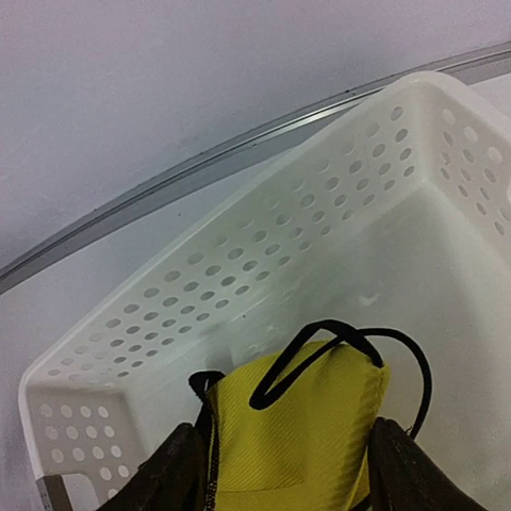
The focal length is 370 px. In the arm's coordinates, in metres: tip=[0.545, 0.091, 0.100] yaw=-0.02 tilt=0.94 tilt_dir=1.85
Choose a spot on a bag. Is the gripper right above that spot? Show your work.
Bag: at (289, 435)
Spot straight below the gripper: (358, 424)
Error right in the image ≈ -0.029 m
Error up in the image ≈ -0.004 m
Image right, in the arm's axes = (cos(yaw), sin(yaw)) = (cos(-0.02), sin(-0.02)) = (1.000, -0.020)
Image up, in the arm's axes = (-sin(yaw), cos(yaw)) = (0.020, 1.000)
Move = error right · image right + error up · image up = -0.029 · (1.000, -0.020) + (-0.004) · (0.020, 1.000) = (-0.029, -0.003) m
Target = tip + move = (0.545, 0.091) + (-0.029, -0.003) = (0.516, 0.088) m
Distance to move = √((-0.029)² + (-0.003)²) = 0.029 m
Lined up (within 0.02 m)? 0.029 ≥ 0.02, so no
